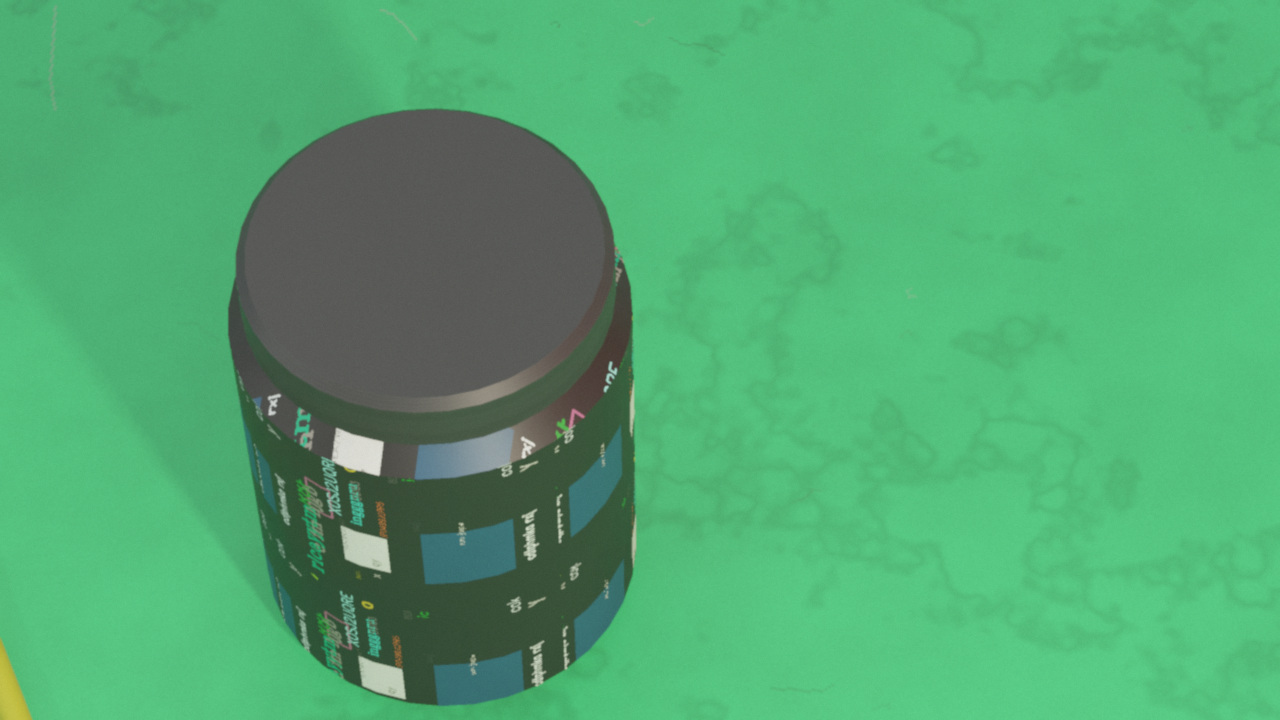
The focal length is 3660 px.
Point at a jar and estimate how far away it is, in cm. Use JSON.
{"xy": [438, 404], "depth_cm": 69.3}
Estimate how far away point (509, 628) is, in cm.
75.6
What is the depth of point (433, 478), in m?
0.71
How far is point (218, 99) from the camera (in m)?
0.88
